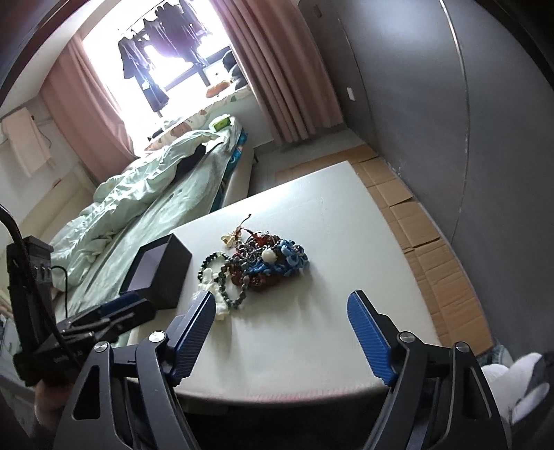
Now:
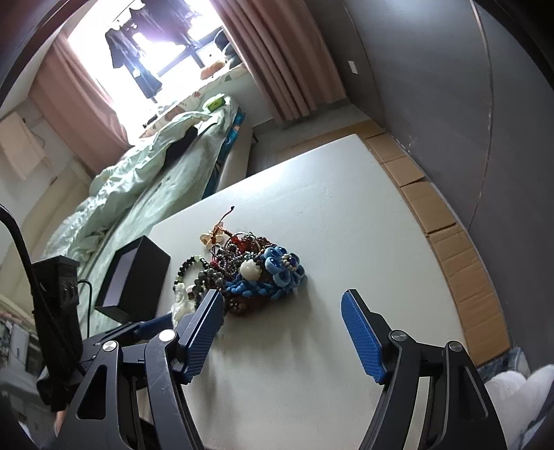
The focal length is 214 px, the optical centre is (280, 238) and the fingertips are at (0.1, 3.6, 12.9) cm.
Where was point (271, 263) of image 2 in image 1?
[286, 249]
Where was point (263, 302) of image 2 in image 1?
[278, 277]
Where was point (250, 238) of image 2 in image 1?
[267, 235]
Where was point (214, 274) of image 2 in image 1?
[240, 260]
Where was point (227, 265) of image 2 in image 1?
[248, 255]
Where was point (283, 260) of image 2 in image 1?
[293, 248]
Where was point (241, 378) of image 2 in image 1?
[260, 336]
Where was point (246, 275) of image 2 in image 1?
[266, 258]
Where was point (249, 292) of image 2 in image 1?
[268, 270]
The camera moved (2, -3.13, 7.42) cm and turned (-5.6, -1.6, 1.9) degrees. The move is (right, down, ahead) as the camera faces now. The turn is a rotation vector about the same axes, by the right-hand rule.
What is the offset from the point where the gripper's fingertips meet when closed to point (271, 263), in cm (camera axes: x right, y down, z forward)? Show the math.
Same point in image 1: (286, 249)
Lens distortion: small
With the camera's turn undone = (286, 249) rotated by (5.6, 1.6, -1.9) degrees = (292, 228)
Parallax in y = 228 - 263 = -35 px
Pixels from centre = 228 - 238 = -10 px
Depth = (focal length × move down - pixels from centre × move ahead) / parallax = (214 × (-3.13) - (-10) × 7.42) / (-35) = (-669.82 - (-74.2)) / (-35) = -595.62 / (-35) = 17.0 cm
Right of the camera = (x - centre x) × depth / focal length = (271 - 280) × 17.0 / 214 = -0.7 cm
Down from the camera = (y - centre y) × depth / focal length = (263 - 238) × 17.0 / 214 = 2.0 cm
From the fingertips = (right, down, depth) - fingertips = (-0.7, 2.0, 17.0) - (0.1, 3.6, 12.9) = (-0.8, -1.6, 4.1) cm
Is that point where the fingertips would close? no
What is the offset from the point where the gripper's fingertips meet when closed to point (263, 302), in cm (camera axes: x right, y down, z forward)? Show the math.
Same point in image 1: (278, 277)
Lens distortion: small
With the camera's turn undone = (278, 277) rotated by (5.6, 1.6, -1.9) degrees = (285, 256)
Parallax in y = 256 - 302 = -46 px
Pixels from centre = 256 - 238 = 18 px
Depth = (focal length × move down - pixels from centre × move ahead) / parallax = (214 × (-3.13) - 18 × 7.42) / (-46) = (-669.82 - 133.56) / (-46) = -803.38 / (-46) = 17.5 cm
Right of the camera ≈ -1.4 cm
Down from the camera ≈ 5.4 cm
From the fingertips = (right, down, depth) - fingertips = (-1.4, 5.4, 17.5) - (0.1, 3.6, 12.9) = (-1.5, 1.8, 4.6) cm
Is that point where the fingertips would close? no
